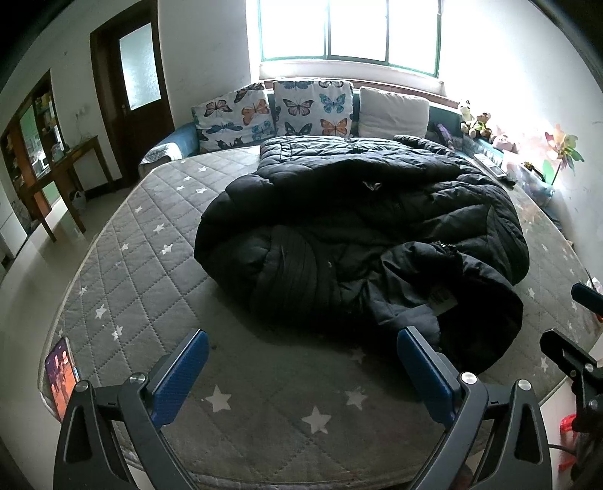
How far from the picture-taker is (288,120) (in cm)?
150.6

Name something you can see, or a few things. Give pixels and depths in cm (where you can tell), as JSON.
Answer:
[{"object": "phone", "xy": [60, 373]}, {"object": "white label", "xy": [441, 299], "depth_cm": 23.0}, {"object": "large black puffer coat", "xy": [358, 233], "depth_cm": 27.6}, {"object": "grey star-patterned mattress", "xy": [150, 264], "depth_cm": 31.6}, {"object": "white pillow", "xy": [391, 113], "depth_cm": 146.6}, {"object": "wooden table", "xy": [64, 173]}]

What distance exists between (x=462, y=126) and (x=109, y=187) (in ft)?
12.01

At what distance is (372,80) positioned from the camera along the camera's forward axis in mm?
1828

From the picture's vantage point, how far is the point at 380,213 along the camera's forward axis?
11.71 inches

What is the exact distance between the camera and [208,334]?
0.790 ft

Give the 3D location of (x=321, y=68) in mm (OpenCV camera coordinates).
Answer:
(191, -1941, 1769)

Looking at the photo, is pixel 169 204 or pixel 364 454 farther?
pixel 169 204

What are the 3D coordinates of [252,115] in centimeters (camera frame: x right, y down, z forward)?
(-37.0, -107.2, 146.5)

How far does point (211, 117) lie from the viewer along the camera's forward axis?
141.2 cm

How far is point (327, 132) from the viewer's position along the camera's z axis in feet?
5.06

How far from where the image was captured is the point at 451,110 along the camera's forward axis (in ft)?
4.85

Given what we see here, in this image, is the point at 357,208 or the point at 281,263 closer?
the point at 281,263

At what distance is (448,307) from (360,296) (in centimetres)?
11.1

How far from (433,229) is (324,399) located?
248mm

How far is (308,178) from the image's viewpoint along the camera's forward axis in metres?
0.25

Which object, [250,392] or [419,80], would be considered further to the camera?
[419,80]

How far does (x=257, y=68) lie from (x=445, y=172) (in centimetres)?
221.7
